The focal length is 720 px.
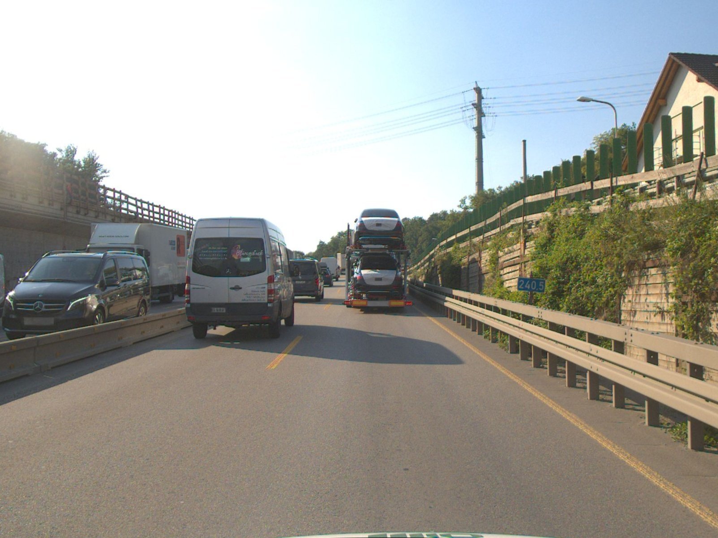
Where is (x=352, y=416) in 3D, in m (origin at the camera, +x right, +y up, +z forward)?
(-0.06, -1.48, 7.62)

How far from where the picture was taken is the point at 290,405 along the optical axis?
823 cm

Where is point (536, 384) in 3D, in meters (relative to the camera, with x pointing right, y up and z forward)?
(2.42, -1.50, 9.81)

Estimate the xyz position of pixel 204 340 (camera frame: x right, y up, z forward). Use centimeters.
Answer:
(-345, -151, 1632)

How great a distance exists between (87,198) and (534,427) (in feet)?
121

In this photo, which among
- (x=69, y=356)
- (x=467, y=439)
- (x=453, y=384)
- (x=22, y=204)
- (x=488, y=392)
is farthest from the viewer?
(x=22, y=204)

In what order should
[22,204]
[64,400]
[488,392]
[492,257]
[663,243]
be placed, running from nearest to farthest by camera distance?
[64,400]
[488,392]
[663,243]
[492,257]
[22,204]

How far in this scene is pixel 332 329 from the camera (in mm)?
18948

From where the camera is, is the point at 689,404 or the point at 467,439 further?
the point at 467,439

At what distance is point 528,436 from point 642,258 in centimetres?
561

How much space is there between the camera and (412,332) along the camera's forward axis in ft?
58.2

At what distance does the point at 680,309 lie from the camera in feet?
31.8

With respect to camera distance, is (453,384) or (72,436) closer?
(72,436)

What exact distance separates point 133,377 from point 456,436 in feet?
17.9

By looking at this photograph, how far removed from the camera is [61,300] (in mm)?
15789

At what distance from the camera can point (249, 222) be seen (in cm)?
1522

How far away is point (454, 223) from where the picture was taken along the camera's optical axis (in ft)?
110

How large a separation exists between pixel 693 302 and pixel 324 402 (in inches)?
191

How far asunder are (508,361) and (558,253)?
10.7 ft

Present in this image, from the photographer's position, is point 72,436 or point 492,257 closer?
point 72,436

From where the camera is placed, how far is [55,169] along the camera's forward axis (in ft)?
116

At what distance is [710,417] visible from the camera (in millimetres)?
5578

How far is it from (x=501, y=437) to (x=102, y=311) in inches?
467
